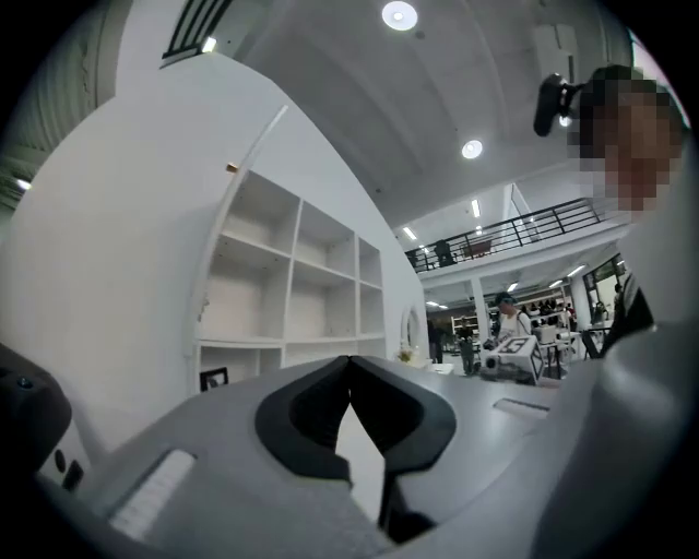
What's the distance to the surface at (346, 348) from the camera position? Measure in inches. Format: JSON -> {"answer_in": 41.8}
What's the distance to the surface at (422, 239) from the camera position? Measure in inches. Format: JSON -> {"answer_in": 236.1}
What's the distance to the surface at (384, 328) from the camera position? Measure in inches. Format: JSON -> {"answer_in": 40.9}
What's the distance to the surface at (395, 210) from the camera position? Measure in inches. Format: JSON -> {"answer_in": 210.3}
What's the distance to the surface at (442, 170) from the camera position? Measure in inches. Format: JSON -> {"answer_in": 167.0}
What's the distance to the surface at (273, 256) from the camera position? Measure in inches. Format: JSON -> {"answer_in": 23.6}
